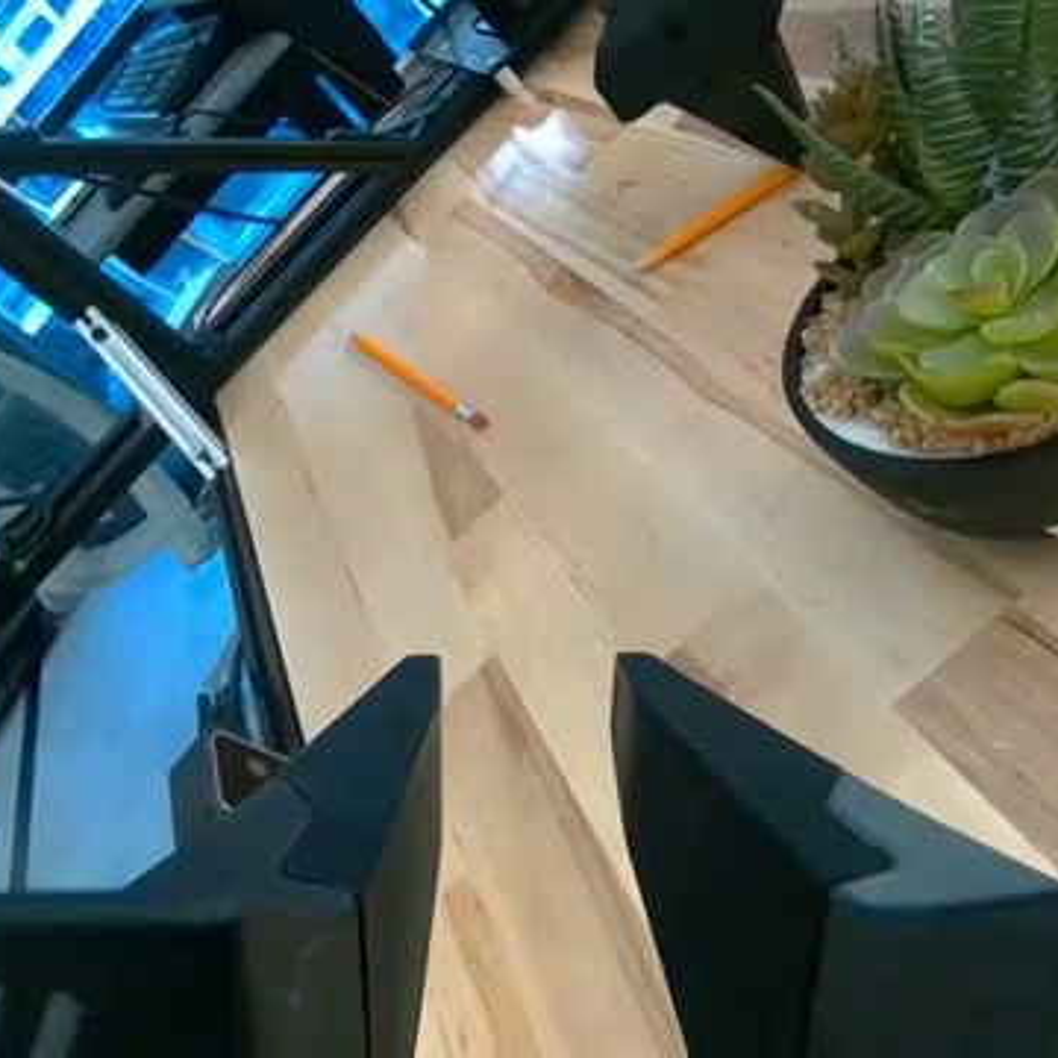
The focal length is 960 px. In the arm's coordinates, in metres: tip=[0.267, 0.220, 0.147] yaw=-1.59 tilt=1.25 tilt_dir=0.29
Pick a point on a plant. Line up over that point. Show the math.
Plant: pixel (1006, 321)
Where the gripper would land: (1022, 1024)
Gap right in the picture ≈ 0.065 m
Gap up in the picture ≈ 0.105 m
Picture right, in the arm's axes = (cos(yaw), sin(yaw)) = (cos(-1.59), sin(-1.59)) = (-0.019, -1.000)
Picture up, in the arm's axes = (-sin(yaw), cos(yaw)) = (1.000, -0.019)
Move = gap right * picture right + gap up * picture up = 0.065 * (-0.019, -1.000) + 0.105 * (1.000, -0.019) = (0.104, -0.067) m
Goal = tip + move = (0.267, 0.220) + (0.104, -0.067) = (0.371, 0.153) m
Distance to move = sqrt(0.104^2 + (-0.067)^2) = 0.124 m
Lined up before the move (within 0.02 m)? 0.124 >= 0.02, so no
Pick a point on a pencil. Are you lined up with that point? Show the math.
Pencil: pixel (771, 180)
Where the gripper would land: (1022, 1024)
Gap right in the picture ≈ 0.032 m, after correcting for the viewing angle (in raw pixels, the point is left of the landing spot)
Gap up in the picture ≈ 0.325 m
Picture right, in the arm's axes = (cos(yaw), sin(yaw)) = (cos(-1.59), sin(-1.59)) = (-0.019, -1.000)
Picture up, in the arm's axes = (-sin(yaw), cos(yaw)) = (1.000, -0.019)
Move = gap right * picture right + gap up * picture up = 0.032 * (-0.019, -1.000) + 0.325 * (1.000, -0.019) = (0.324, -0.038) m
Goal = tip + move = (0.267, 0.220) + (0.324, -0.038) = (0.591, 0.182) m
Distance to move = sqrt(0.324^2 + (-0.038)^2) = 0.326 m
Lined up (within 0.02 m)? 0.326 >= 0.02, so no
